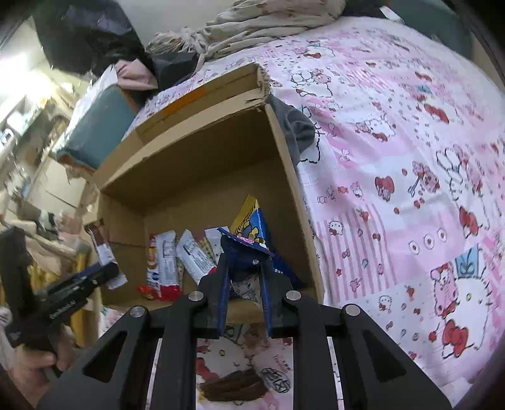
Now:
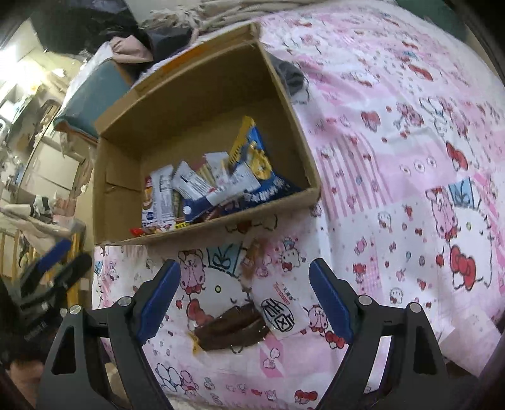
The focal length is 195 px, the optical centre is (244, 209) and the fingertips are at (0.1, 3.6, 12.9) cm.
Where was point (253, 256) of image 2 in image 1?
[256, 329]
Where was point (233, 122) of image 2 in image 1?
[236, 188]
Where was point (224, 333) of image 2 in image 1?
[227, 389]
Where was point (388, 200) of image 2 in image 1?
[392, 282]
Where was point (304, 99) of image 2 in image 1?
[314, 158]
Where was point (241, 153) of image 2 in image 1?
[242, 234]
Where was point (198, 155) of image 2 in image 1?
[201, 223]
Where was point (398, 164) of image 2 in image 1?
[407, 241]
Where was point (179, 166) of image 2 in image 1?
[182, 235]
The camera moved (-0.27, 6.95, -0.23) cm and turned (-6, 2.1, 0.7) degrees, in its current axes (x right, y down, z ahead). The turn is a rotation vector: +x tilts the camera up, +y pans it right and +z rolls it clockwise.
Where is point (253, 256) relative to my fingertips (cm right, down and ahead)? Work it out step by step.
In image 1: (256, 329)
Lens distortion: too large to triangulate
Depth by eye ≈ 22.3 cm
Right of the camera = (x - centre x) * depth / focal length = (253 - 244) * 22.3 / 195 = 1.0 cm
Down from the camera = (y - centre y) * depth / focal length = (256 - 209) * 22.3 / 195 = 5.4 cm
Offset = (right, down, depth) - fingertips = (1.0, 5.4, 22.3) - (0.1, 3.6, 12.9) = (0.9, 1.8, 9.4) cm
Between the fingers? no
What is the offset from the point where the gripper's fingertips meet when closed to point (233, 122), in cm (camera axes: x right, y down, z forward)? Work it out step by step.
In image 1: (236, 188)
Lens distortion: too large to triangulate
Depth by eye ≈ 26.7 cm
Right of the camera ≈ -1.7 cm
Down from the camera ≈ -12.9 cm
Offset = (right, down, depth) - fingertips = (-1.7, -12.9, 26.7) - (0.1, 3.6, 12.9) = (-1.8, -16.5, 13.8) cm
Between the fingers? no
